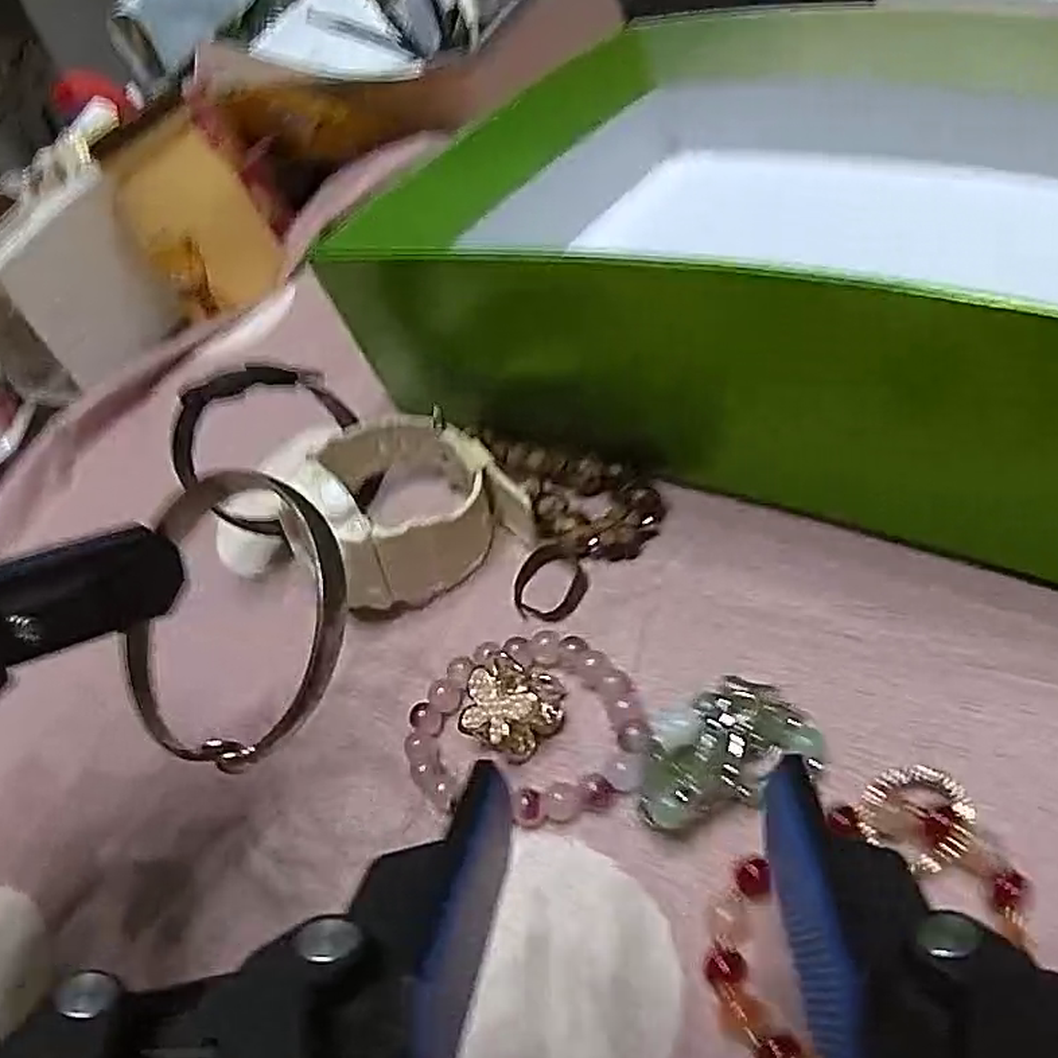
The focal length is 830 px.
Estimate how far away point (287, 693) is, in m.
0.221
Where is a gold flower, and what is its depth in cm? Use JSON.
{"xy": [517, 714], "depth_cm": 17.9}
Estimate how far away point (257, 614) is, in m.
0.247
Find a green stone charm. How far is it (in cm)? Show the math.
Position in the image: (719, 741)
Edges: (637, 793), (799, 708)
Span in pixels = sqrt((799 - 637)^2 + (793 - 708)^2) = 183 px
Actual span: about 3.8 cm
Distance = focal length * actual span / span in pixels = 830 * 3.8 / 183 = 17.2 cm
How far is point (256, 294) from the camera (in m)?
0.416
